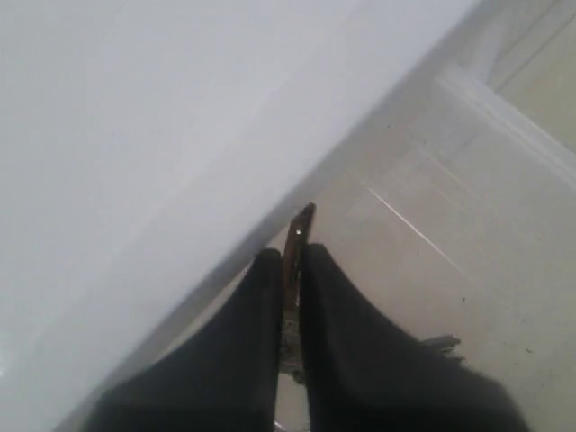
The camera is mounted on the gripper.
In camera coordinates, pixel (136, 413) has a depth of five centimetres.
Measured in 3D, the distance from pixel (574, 102) to pixel (536, 326) is fifteen centimetres.
From the lens, pixel (536, 326) is about twenty-eight centimetres away.
